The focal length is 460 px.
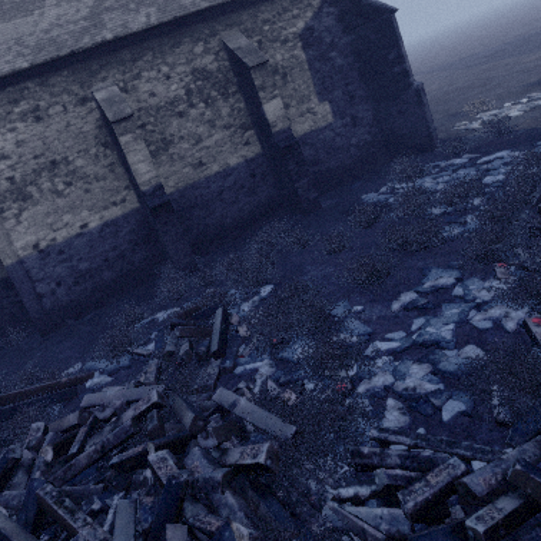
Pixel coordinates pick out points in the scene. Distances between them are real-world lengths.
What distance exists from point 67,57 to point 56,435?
9.83 m

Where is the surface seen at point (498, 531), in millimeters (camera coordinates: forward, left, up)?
(3800, -1606, -1824)

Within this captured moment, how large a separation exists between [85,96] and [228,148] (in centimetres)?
451

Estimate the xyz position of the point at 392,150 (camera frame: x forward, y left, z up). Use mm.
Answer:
(16348, -4288, 4342)

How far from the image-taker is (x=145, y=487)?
5.69 meters

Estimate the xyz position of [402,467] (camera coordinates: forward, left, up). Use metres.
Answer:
(4.93, -1.24, -1.85)

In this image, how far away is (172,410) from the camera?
6881 mm

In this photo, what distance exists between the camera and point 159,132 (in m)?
13.0

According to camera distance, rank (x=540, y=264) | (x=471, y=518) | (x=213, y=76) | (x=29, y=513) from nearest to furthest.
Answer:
1. (x=471, y=518)
2. (x=29, y=513)
3. (x=540, y=264)
4. (x=213, y=76)

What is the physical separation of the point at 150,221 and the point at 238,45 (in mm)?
5950

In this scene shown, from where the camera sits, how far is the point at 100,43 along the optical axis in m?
11.4

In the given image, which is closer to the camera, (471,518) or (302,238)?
(471,518)

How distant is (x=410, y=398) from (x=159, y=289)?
7.75 m

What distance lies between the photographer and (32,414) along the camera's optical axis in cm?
797

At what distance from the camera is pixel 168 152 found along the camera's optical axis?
43.2ft

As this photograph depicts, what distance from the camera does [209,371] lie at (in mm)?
7651

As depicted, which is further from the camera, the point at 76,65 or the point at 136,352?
the point at 76,65

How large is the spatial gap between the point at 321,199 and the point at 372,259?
6073 mm

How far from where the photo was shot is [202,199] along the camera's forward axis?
13.9 metres

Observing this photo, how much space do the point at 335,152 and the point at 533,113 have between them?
648 centimetres

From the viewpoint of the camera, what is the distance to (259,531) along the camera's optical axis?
448 centimetres

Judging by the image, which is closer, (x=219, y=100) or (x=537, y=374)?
(x=537, y=374)

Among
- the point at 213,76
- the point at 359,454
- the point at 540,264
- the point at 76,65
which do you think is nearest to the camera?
the point at 359,454
